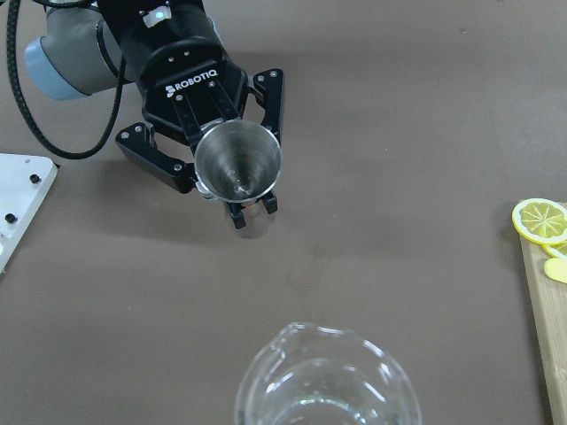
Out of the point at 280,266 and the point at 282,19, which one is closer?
the point at 280,266

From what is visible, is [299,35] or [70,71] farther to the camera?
[299,35]

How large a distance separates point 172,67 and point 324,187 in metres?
0.256

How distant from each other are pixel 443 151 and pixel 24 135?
1.903 ft

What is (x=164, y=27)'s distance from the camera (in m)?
0.288

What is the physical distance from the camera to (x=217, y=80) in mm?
294

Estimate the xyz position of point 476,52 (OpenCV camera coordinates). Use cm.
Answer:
(29.0, -24.1, 62.0)

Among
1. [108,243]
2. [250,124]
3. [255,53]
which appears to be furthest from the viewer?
[255,53]

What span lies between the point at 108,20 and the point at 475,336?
41.6 centimetres

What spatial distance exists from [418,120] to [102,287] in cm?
44.3

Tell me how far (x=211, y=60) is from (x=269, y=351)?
26.7 centimetres

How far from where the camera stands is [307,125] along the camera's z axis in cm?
56.1

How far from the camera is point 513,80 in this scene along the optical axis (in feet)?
1.907

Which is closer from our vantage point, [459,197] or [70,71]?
[70,71]

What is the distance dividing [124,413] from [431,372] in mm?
285

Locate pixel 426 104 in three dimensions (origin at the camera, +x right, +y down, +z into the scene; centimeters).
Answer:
(19.6, -14.7, 56.6)

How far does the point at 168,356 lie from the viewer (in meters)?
0.402

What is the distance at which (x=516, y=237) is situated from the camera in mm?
445

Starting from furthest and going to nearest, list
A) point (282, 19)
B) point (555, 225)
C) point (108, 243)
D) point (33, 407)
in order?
point (282, 19)
point (108, 243)
point (555, 225)
point (33, 407)

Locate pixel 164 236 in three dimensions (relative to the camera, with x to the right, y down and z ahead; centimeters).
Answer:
(-14.0, 3.0, 47.8)

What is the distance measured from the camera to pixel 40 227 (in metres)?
0.498

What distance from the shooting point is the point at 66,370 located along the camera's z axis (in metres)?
0.401

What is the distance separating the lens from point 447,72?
60.0 cm
